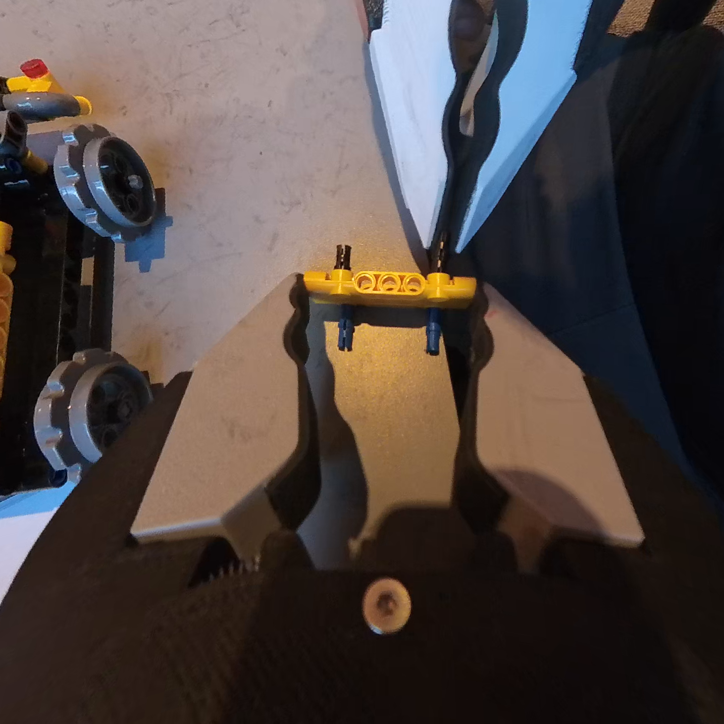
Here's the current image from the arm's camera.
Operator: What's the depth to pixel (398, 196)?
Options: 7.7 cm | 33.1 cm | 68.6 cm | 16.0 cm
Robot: 16.0 cm
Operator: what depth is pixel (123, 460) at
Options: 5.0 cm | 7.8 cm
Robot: 7.8 cm
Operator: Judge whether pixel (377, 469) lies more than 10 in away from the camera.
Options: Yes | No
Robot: No
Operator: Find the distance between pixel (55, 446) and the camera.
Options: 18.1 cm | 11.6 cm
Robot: 11.6 cm
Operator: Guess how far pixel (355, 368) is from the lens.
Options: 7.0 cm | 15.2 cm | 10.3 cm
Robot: 15.2 cm
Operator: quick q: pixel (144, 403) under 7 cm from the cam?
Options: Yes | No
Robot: No
